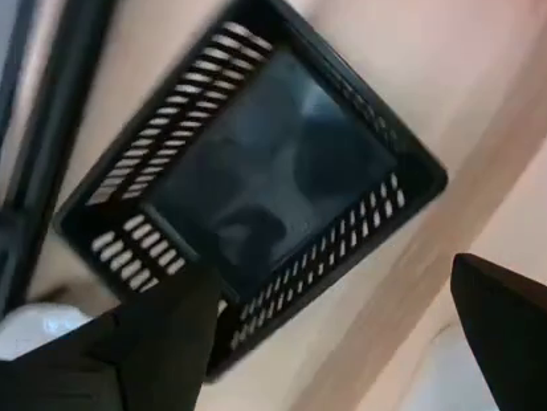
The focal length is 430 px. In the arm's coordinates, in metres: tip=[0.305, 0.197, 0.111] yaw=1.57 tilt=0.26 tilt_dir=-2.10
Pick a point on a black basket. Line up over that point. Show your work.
Black basket: pixel (137, 251)
Where the gripper would land: (366, 190)
Error right in the image ≈ -0.125 m
Error up in the image ≈ -0.035 m
Image right, in the arm's axes = (cos(yaw), sin(yaw)) = (cos(1.57), sin(1.57)) = (0.001, 1.000)
Image up, in the arm's axes = (-sin(yaw), cos(yaw)) = (-1.000, 0.001)
Move = error right · image right + error up · image up = -0.125 · (0.001, 1.000) + (-0.035) · (-1.000, 0.001) = (0.035, -0.125) m
Goal = tip + move = (0.305, 0.197) + (0.035, -0.125) = (0.340, 0.072) m
Distance to move = √(0.035² + (-0.125)²) = 0.130 m
Lined up to begin with (within 0.02 m)? 0.130 ≥ 0.02, so no
